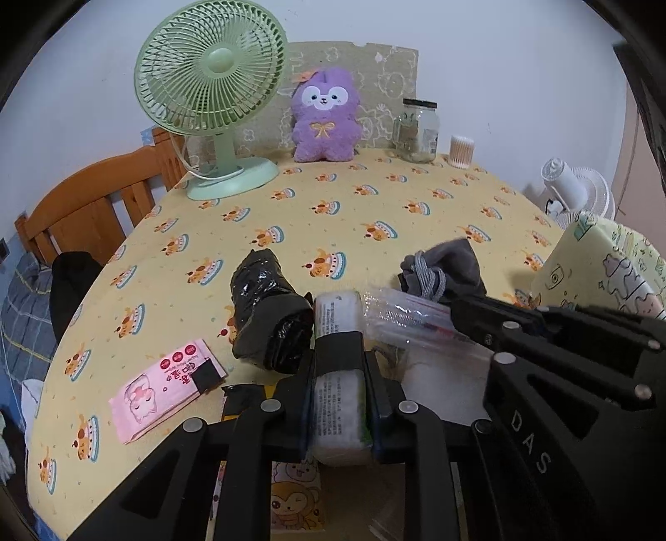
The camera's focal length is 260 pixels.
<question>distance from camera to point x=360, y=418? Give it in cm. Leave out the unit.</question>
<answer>7</answer>
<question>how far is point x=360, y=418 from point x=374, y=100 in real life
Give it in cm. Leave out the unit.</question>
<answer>63</answer>
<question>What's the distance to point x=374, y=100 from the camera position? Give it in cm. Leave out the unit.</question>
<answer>47</answer>
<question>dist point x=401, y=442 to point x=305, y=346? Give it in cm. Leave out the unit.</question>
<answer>8</answer>
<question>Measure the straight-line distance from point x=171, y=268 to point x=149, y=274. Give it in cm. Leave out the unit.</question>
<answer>3</answer>
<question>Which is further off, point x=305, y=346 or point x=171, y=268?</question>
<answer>point x=171, y=268</answer>
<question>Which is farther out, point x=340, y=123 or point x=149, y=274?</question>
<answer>point x=340, y=123</answer>
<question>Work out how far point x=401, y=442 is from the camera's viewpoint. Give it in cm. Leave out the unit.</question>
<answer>6</answer>
